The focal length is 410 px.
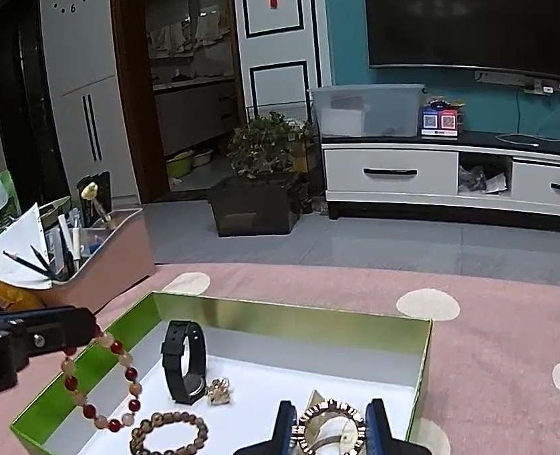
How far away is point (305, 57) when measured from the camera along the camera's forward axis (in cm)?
203.2

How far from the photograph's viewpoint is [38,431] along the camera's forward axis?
0.26 m

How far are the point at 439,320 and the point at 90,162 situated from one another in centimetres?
304.3

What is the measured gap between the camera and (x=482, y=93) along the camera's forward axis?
1771 millimetres

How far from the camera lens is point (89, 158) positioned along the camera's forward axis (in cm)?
289.1

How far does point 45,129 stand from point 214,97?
165.6cm

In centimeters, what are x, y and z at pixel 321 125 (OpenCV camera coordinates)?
(17.4, -46.6, 182.2)

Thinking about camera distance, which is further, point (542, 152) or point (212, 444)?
point (542, 152)

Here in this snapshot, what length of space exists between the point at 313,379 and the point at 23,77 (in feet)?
14.00

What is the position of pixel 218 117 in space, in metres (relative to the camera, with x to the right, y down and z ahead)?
(-0.604, -1.082, 3.892)

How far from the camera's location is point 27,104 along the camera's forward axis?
3.40 metres

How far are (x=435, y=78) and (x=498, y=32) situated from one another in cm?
40.2

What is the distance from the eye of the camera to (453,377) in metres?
0.33

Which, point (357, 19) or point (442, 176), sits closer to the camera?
point (442, 176)

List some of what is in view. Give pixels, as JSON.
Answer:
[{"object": "gold ring-shaped bracelet", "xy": [330, 434]}]

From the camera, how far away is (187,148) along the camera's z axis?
11.492ft

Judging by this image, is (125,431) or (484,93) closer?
(125,431)

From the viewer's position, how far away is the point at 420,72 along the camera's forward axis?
1.85m
